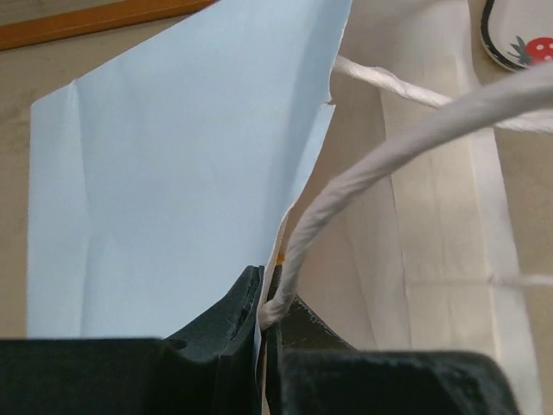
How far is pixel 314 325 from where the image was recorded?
86mm

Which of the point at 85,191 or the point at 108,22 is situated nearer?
the point at 85,191

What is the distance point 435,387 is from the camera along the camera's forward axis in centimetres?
3.1

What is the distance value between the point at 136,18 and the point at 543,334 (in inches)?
18.32

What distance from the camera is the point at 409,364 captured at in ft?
0.107

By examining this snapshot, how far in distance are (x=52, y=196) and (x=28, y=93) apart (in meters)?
0.155

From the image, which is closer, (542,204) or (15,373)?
(15,373)

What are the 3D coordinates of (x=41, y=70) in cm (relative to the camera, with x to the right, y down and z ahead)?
(-23.5, -13.7, 37.8)

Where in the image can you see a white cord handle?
(399, 147)

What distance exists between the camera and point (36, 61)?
380 millimetres

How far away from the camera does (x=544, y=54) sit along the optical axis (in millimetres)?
336

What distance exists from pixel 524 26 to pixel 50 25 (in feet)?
1.504

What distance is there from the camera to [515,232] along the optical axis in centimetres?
31.4

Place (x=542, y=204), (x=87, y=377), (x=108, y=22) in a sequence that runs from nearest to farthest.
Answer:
(x=87, y=377) → (x=542, y=204) → (x=108, y=22)

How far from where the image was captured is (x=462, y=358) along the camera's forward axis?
1.30 inches

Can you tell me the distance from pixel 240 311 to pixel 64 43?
0.401m

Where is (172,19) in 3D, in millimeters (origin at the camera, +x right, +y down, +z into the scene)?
(-104, -187, 373)

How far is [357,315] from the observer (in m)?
0.251
